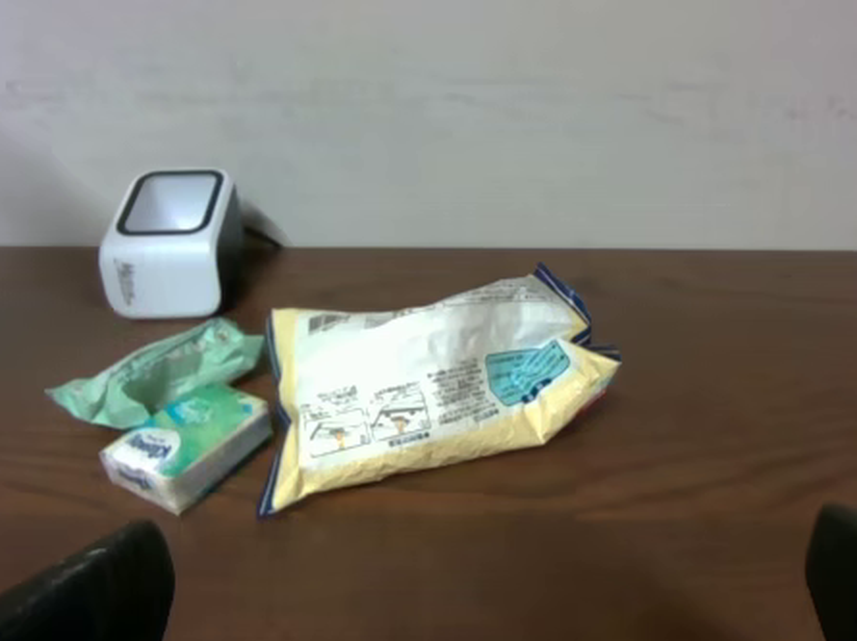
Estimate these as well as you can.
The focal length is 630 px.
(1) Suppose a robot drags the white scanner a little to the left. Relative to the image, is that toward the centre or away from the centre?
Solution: Away from the centre.
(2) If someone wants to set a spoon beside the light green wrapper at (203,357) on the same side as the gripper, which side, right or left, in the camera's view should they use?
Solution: Right.
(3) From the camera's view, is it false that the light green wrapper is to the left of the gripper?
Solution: No.
